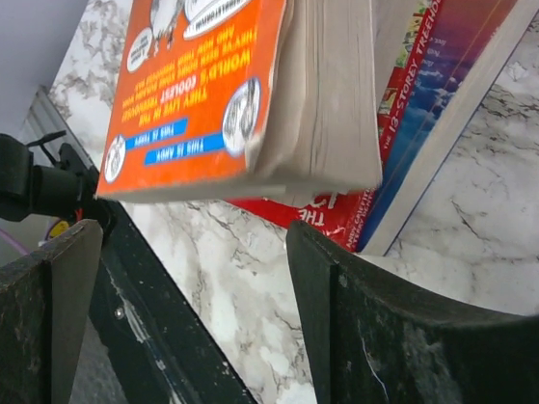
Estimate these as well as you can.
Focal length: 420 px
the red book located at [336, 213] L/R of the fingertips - right
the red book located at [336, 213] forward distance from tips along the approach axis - 56 millimeters
